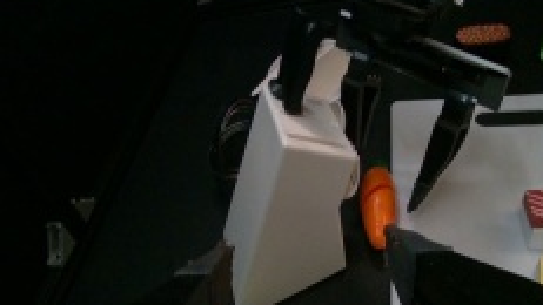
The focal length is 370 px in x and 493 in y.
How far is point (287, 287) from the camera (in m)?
0.337
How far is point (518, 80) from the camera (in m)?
0.466
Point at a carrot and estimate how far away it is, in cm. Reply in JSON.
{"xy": [377, 193], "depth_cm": 36.3}
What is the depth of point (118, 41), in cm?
51.4
